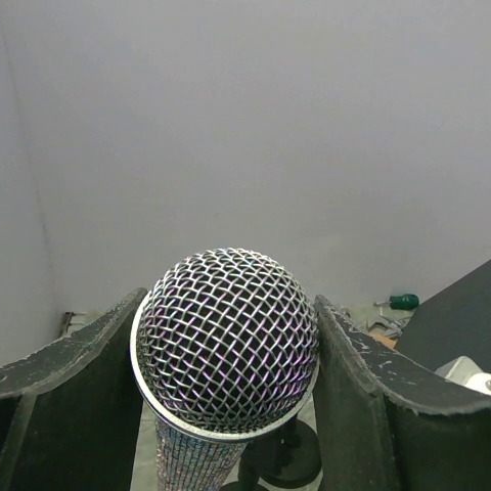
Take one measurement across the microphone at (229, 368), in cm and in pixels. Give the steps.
Physical span ≈ 4.9 cm
Edges: (203, 251), (246, 442)
Apparent span = √((246 - 203)² + (442 - 251)²) = 196 px
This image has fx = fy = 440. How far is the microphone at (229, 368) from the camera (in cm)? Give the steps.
Depth = focal length × physical span / apparent span = 440 × 4.9 / 196 = 11.0 cm
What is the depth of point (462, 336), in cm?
60.5
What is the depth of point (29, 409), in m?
0.063
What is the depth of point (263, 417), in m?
0.108
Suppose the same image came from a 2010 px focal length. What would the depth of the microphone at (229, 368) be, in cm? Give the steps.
Depth = focal length × physical span / apparent span = 2010 × 4.9 / 196 = 50.2 cm
